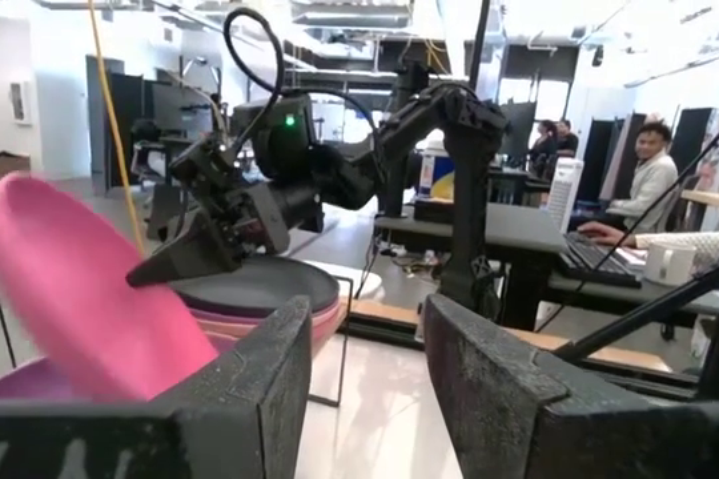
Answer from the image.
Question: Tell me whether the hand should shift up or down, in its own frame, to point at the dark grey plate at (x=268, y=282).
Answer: down

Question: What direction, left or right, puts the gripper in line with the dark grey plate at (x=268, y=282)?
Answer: left

